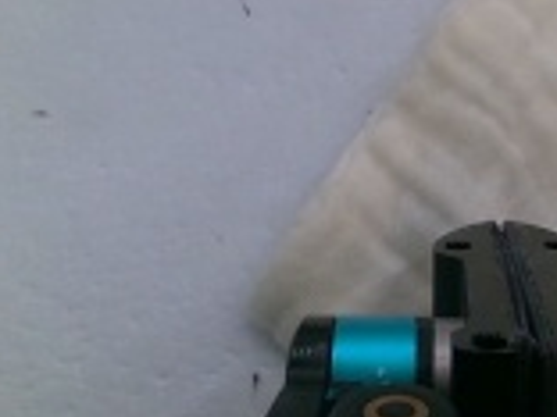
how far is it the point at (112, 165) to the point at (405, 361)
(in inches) 2.8 inches
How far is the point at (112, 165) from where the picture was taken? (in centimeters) 13.3 centimeters
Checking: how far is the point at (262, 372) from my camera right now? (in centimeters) 11.4 centimeters
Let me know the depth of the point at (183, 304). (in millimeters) 120 millimeters
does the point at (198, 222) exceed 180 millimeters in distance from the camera no
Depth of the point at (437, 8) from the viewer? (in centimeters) 13.9 centimeters
